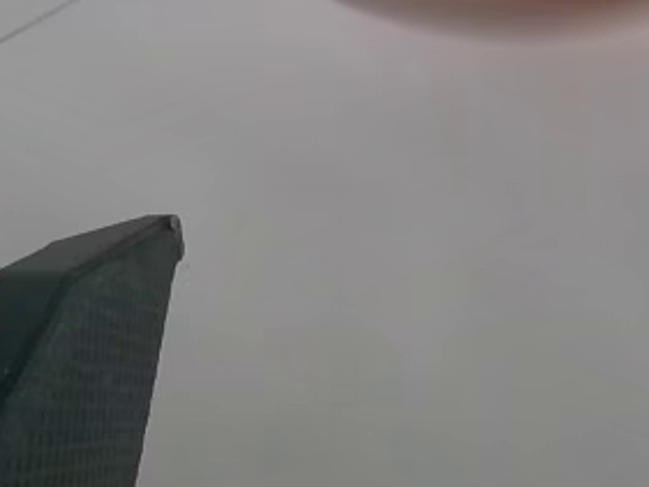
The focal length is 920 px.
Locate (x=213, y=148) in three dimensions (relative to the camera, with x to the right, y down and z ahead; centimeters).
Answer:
(-3.0, -2.7, 25.8)

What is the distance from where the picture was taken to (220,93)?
0.271 meters

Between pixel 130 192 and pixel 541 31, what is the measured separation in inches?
5.32

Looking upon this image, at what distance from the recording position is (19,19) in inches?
11.51

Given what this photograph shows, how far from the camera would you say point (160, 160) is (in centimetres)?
25.6

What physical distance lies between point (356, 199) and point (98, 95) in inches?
3.37

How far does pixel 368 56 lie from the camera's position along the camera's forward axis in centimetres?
27.7

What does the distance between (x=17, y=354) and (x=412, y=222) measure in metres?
0.175

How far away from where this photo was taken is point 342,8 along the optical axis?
0.290m

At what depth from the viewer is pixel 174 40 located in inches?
11.22

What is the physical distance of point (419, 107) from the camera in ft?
0.864

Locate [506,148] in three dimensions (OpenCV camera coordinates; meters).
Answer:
(0.051, -0.027, 0.253)

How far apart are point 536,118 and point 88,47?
138 mm

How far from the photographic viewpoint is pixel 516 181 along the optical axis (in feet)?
0.805

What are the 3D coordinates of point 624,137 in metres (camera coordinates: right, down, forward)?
(0.086, -0.030, 0.253)

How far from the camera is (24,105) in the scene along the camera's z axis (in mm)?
270
